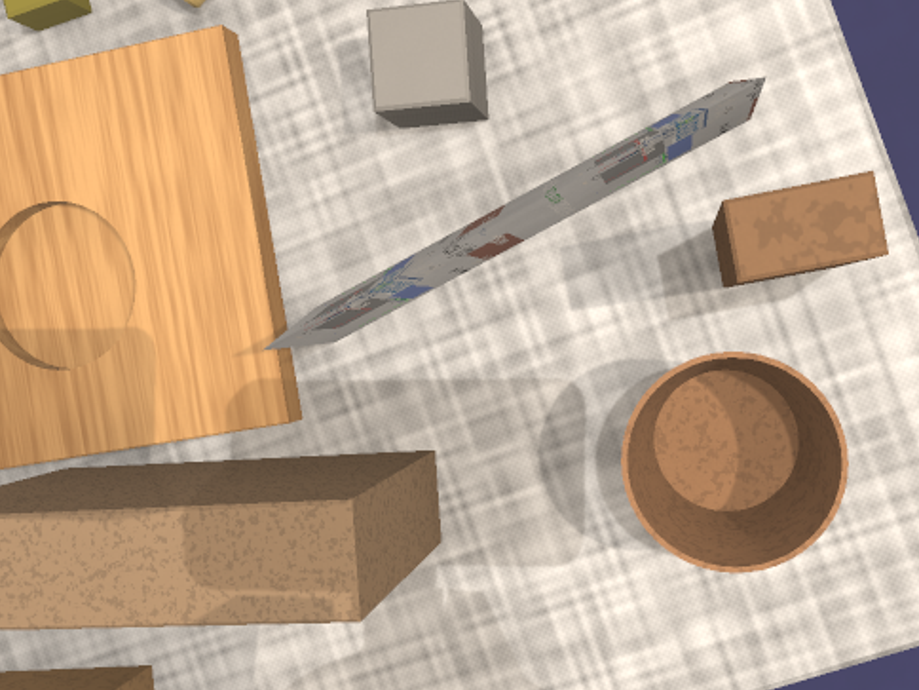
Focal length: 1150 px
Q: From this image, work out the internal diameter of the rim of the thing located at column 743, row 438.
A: 45 mm
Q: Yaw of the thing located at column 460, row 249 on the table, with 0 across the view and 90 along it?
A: 28 deg
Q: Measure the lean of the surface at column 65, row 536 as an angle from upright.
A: 90 deg
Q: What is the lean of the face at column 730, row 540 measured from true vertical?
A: 7 deg
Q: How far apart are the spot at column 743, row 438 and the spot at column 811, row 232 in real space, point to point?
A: 85 mm
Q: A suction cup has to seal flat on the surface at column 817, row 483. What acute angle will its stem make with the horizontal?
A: 7 deg
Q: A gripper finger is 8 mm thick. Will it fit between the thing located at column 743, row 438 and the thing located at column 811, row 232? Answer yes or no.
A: Yes
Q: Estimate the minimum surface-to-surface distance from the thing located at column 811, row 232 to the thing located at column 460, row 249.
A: 19 mm
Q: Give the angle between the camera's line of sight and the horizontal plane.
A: 79 deg
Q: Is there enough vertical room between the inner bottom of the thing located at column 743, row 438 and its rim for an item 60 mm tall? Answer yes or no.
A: No
